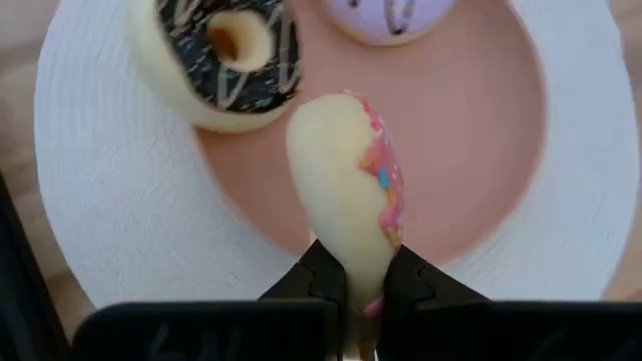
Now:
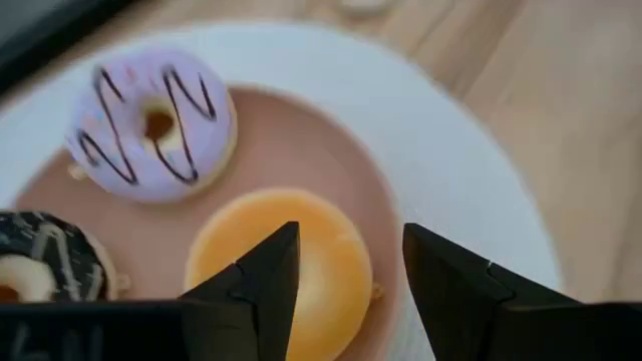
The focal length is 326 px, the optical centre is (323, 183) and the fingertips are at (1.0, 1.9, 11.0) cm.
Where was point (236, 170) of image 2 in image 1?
[421, 45]
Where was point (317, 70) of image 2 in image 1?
out of view
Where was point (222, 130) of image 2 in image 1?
[444, 3]
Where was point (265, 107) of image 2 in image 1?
[482, 2]
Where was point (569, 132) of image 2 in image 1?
out of view
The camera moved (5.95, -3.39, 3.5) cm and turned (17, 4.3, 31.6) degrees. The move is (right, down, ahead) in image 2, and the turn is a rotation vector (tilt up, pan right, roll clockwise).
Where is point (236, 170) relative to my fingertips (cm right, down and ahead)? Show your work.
Same point in image 1: (421, 45)
Lens distortion: small
Without the rotation = (421, 45) rotated by (-17, -4.3, -31.6) degrees = (335, 125)
Parallax in x = 335 - 236 = 99 px
Pixels from centre = 335 - 323 = 12 px
Depth = (focal length * move right - pixels from centre * move ahead) / parallax = (326 * 5.95 - 12 * 3.5) / 99 = (1939.7 - 42) / 99 = 1897.7 / 99 = 19.2 cm
Right of the camera = (x - centre x) * depth / focal length = (236 - 323) * 19.2 / 326 = -5.1 cm
Down from the camera = (y - centre y) * depth / focal length = (170 - 183) * 19.2 / 326 = -0.8 cm
From the fingertips = (right, down, depth) - fingertips = (-5.1, -0.8, 19.2) - (1.0, 1.9, 11.0) = (-6.1, -2.7, 8.2) cm
Between the fingers? no
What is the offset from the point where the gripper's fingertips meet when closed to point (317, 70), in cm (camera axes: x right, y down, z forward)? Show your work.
Same point in image 1: out of view, so can't triangulate
Estimated depth ~ 23.7 cm
Right of the camera = (x - centre x) * depth / focal length = (317 - 323) * 23.7 / 326 = -0.4 cm
Down from the camera = (y - centre y) * depth / focal length = (70 - 183) * 23.7 / 326 = -8.2 cm
From the fingertips = (right, down, depth) - fingertips = (-0.4, -8.2, 23.7) - (1.0, 1.9, 11.0) = (-1.4, -10.1, 12.7) cm
Between the fingers? no
